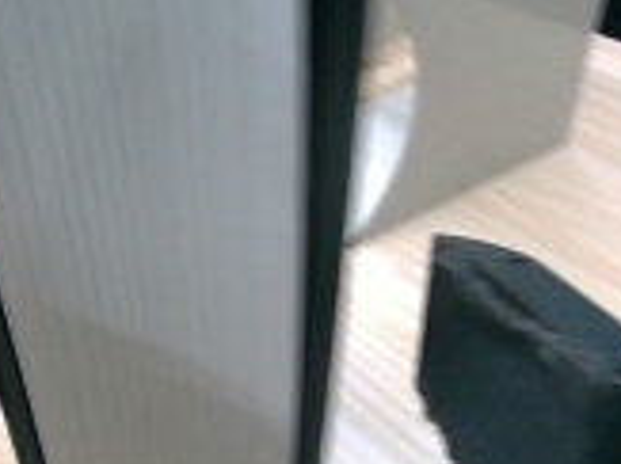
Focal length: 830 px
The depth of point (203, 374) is 4.1 inches.
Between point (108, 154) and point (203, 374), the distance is 1.3 inches.
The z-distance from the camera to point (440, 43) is 12.6 inches.
